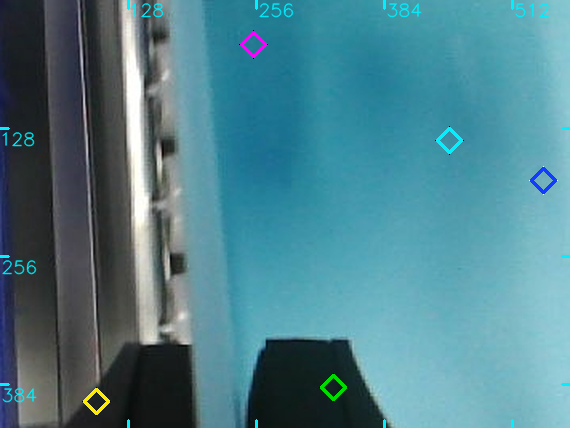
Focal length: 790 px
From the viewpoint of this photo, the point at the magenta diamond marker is 0.22m away.
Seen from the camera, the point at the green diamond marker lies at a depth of 0.10m.
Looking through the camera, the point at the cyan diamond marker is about 0.21m away.
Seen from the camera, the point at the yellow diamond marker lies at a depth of 0.09m.
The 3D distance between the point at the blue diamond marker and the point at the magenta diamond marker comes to 0.08m.
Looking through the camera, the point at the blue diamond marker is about 0.21m away.
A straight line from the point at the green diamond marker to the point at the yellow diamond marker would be 0.03m long.
